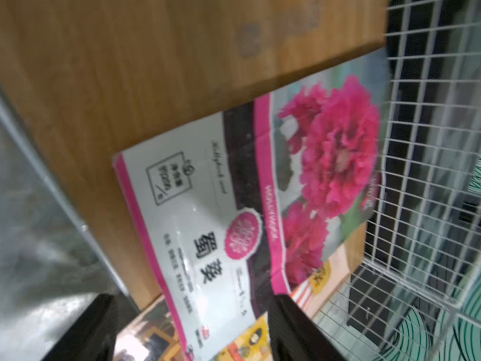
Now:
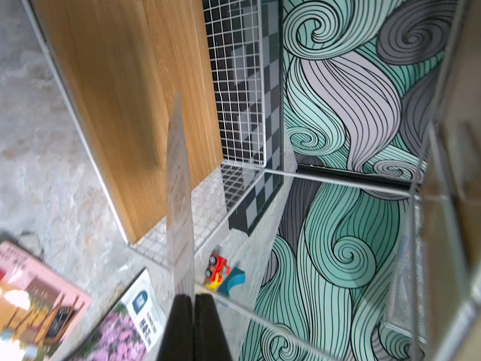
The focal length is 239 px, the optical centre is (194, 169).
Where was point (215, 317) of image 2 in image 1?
on the gripper
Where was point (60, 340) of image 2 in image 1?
out of view
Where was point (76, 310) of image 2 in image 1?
out of view
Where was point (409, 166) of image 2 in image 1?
out of view
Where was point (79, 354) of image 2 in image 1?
out of view
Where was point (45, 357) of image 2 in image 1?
out of view
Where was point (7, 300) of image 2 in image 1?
out of view
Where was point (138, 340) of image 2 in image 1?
out of view
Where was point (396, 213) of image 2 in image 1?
out of view
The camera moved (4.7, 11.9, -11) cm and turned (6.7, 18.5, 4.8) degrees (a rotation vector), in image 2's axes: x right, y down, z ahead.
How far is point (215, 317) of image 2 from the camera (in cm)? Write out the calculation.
In image 1: it moves with the camera, so can't triangulate
Estimated depth ≈ 8.0 cm
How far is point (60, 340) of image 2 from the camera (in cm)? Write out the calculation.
In image 1: out of view, so can't triangulate
Estimated depth ≈ 22.4 cm
